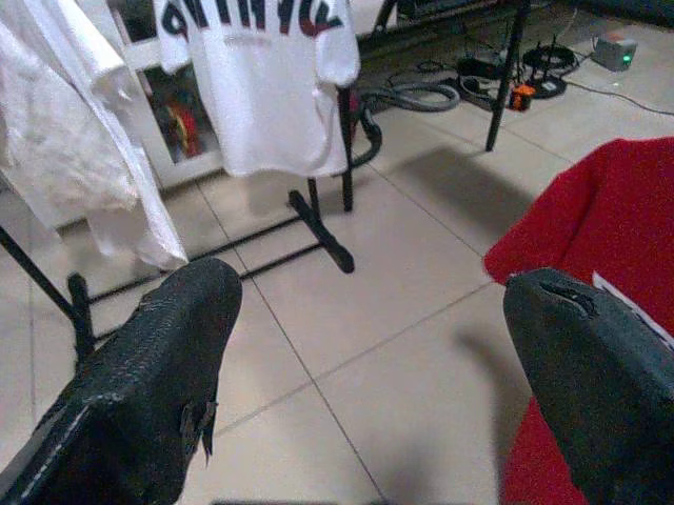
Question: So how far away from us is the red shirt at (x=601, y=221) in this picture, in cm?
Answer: Maybe 32.8 cm.

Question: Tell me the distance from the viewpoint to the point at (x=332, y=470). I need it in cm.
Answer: That's 77.1 cm.

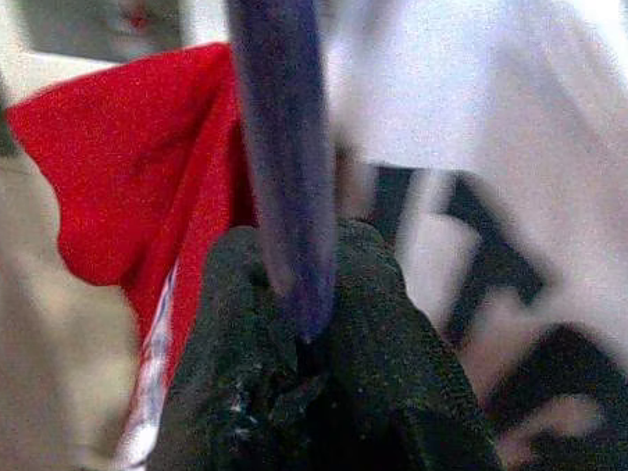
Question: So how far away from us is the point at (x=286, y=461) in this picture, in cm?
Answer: Maybe 6.0 cm.

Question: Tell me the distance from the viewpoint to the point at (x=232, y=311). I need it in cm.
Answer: That's 6.7 cm.

